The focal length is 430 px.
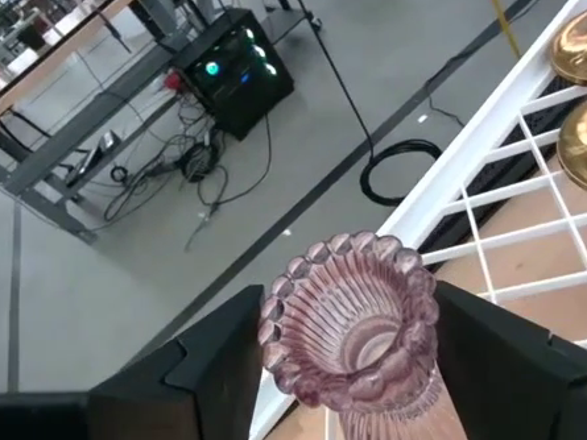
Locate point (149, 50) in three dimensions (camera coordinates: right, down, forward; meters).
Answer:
(-0.787, -0.928, 2.352)

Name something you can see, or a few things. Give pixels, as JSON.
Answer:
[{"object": "pink glass holder", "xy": [359, 330]}]

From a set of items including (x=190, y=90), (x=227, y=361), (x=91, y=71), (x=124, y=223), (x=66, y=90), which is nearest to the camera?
(x=227, y=361)

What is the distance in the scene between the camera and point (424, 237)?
0.19 m

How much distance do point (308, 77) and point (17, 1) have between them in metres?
1.51

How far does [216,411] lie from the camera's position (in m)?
0.07

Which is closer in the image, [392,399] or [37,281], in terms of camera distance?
[392,399]

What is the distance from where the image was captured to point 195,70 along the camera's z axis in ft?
7.07

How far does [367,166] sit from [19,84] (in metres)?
1.70

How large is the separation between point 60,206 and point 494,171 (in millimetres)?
2679

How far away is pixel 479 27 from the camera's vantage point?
1.94m

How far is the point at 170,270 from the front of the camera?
1.98m

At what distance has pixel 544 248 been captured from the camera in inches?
12.22

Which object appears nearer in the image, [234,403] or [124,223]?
[234,403]

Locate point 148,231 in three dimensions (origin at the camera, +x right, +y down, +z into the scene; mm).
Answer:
(-771, 60, 2288)

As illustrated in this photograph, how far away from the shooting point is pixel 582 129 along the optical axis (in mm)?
174

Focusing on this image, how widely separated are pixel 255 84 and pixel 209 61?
0.27 meters

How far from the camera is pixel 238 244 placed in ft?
6.11
